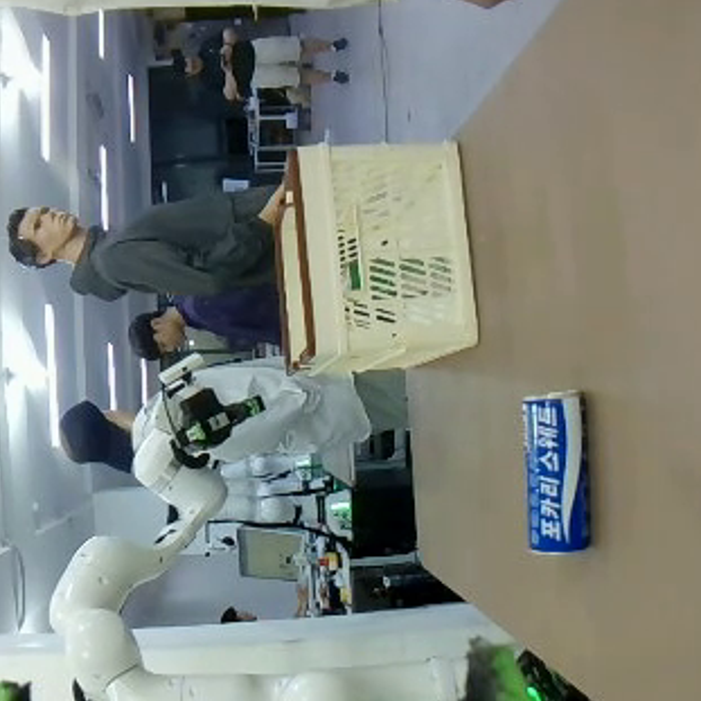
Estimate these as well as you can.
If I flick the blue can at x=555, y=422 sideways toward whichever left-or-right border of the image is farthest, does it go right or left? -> left
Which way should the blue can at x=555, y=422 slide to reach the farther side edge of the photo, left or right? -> left
